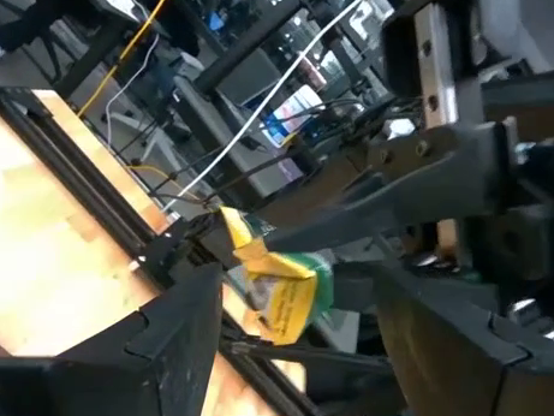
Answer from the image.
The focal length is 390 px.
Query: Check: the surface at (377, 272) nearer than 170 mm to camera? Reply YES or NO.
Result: YES
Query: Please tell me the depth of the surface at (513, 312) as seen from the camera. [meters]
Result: 0.141 m
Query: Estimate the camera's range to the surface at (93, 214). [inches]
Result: 22.7 in
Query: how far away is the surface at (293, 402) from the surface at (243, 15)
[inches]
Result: 127.3 in
